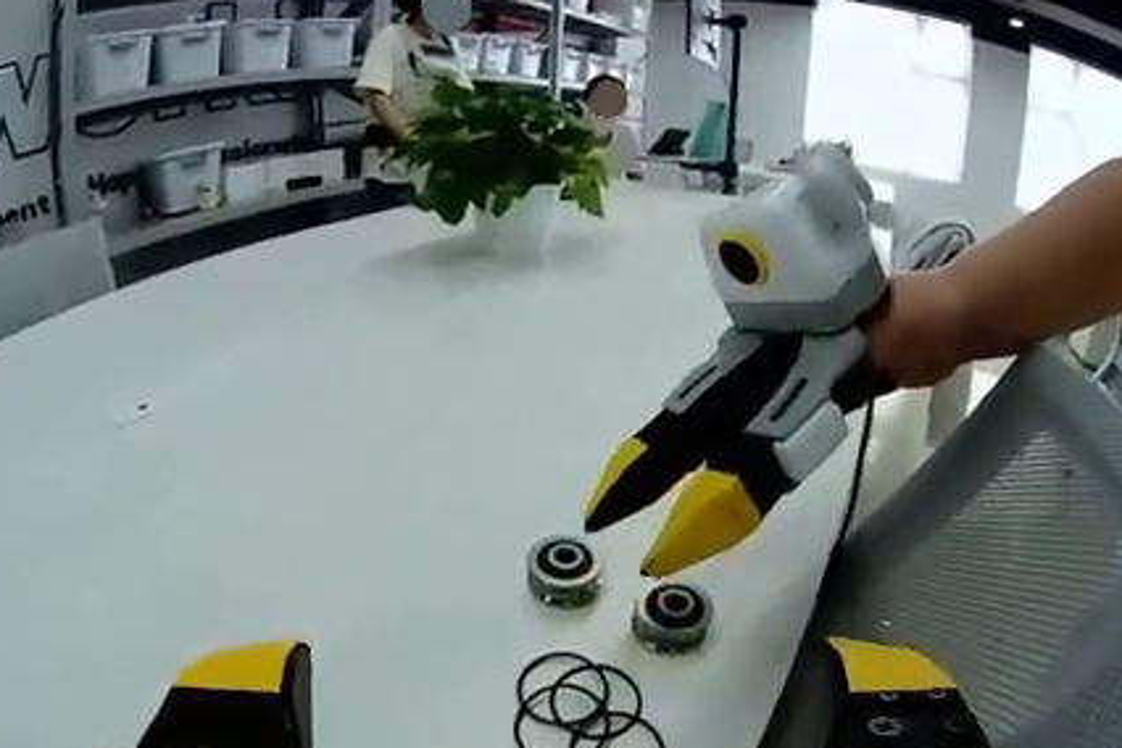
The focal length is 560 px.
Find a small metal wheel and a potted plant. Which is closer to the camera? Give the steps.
Small metal wheel: at (564, 578), depth ≈ 29.4 cm
Potted plant: at (501, 151), depth ≈ 80.3 cm
Depths: 29.4 < 80.3
Closer: small metal wheel
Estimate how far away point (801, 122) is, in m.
4.693
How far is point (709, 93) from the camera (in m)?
4.927
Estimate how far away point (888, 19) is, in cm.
388.7
